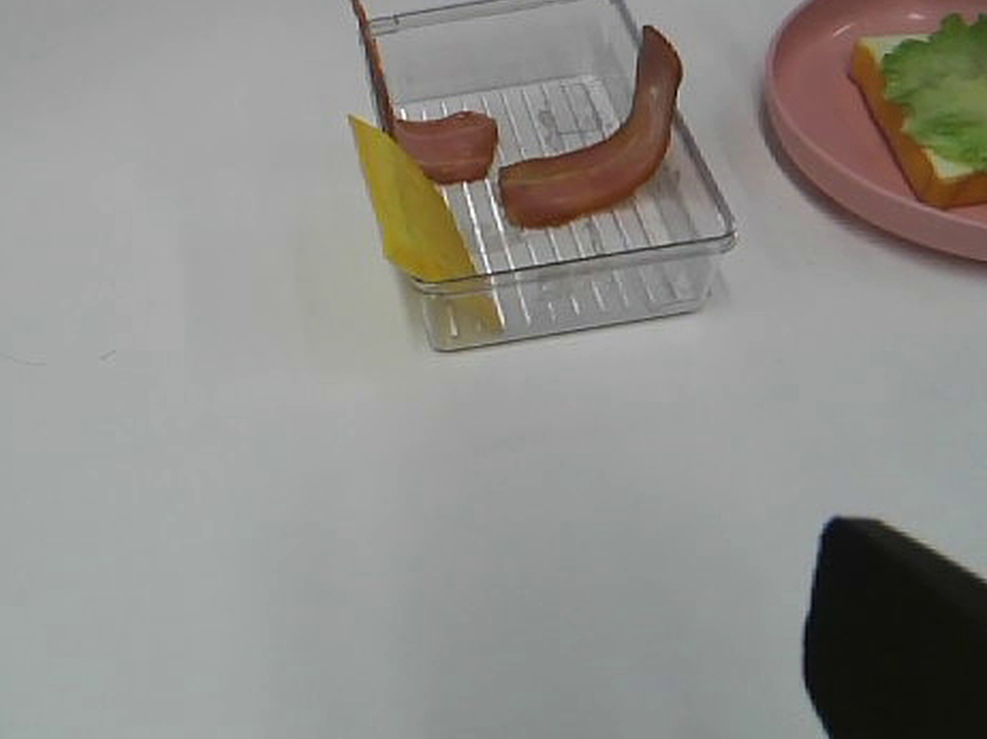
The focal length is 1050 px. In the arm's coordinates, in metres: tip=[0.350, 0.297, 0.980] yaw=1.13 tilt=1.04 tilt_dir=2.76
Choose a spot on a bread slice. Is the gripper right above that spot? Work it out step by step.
Bread slice: pixel (941, 184)
Spot straight below the gripper: below the image
Error right in the image ≈ 0.227 m
Error up in the image ≈ 0.282 m
Image right, in the arm's axes = (cos(yaw), sin(yaw)) = (cos(1.13), sin(1.13)) = (0.427, 0.904)
Image up, in the arm's axes = (-sin(yaw), cos(yaw)) = (-0.904, 0.427)
Move = error right × image right + error up × image up = 0.227 × (0.427, 0.904) + 0.282 × (-0.904, 0.427) = (-0.158, 0.326) m
Target = tip + move = (0.350, 0.297) + (-0.158, 0.326) = (0.192, 0.623) m
Length of the move = √((-0.158)² + 0.326²) = 0.362 m
Lined up (within 0.02 m)? 0.362 ≥ 0.02, so no
